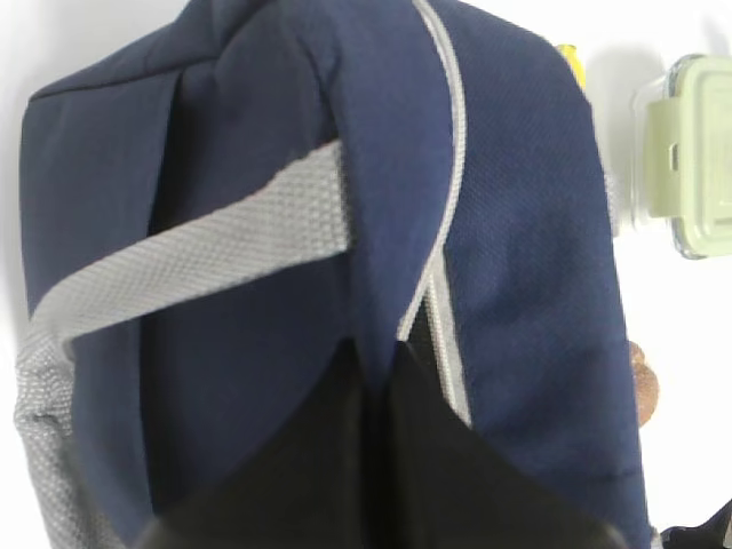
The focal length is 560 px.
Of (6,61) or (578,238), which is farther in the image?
(6,61)

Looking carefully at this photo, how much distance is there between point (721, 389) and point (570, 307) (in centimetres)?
52.3

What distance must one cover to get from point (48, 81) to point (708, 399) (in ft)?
1.908

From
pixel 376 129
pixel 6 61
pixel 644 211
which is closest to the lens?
pixel 376 129

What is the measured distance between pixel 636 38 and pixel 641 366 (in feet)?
0.921

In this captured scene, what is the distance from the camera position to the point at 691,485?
20.29 inches

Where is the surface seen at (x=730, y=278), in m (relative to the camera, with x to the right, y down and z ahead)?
(0.354, 0.022, 0.551)

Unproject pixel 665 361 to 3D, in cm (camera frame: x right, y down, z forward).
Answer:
(26.6, 9.4, 50.4)

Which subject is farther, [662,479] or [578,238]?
[662,479]

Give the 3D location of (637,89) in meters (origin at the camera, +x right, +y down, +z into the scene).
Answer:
(0.234, -0.143, 0.489)

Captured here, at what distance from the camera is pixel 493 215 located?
11.5 cm

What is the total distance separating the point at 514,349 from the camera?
0.120 metres

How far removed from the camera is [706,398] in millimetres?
528

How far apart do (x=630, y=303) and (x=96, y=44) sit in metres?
0.442

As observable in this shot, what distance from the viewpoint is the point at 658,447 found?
49.7 centimetres

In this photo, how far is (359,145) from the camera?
92 mm

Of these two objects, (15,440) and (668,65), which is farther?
(668,65)

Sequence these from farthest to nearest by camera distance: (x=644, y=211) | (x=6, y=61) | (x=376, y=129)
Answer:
(x=644, y=211), (x=6, y=61), (x=376, y=129)

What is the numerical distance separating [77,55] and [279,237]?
0.253 metres

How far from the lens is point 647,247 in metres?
0.499

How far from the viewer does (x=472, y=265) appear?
0.113 meters

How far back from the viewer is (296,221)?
3.76 inches
